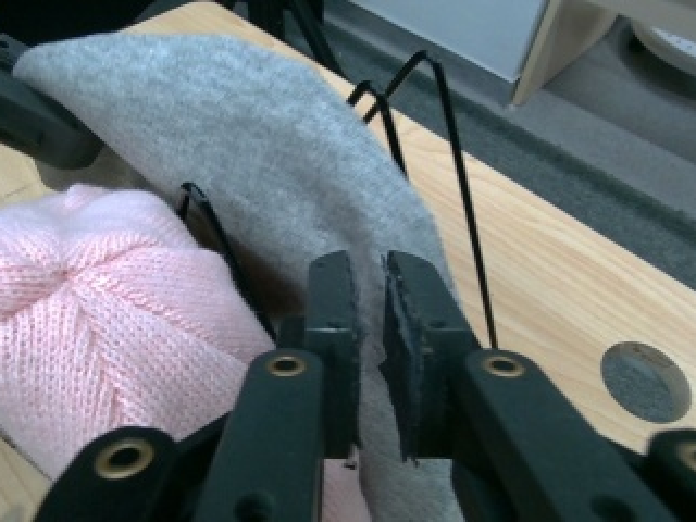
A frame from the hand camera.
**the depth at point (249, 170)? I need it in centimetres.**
11.5 centimetres

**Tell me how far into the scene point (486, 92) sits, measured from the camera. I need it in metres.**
1.404 metres

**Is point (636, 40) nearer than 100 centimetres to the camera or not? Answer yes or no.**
no

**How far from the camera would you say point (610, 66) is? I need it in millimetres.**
1522 millimetres

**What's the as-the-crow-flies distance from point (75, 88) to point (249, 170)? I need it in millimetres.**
62 millimetres

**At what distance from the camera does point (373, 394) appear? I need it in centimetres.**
10.2 centimetres

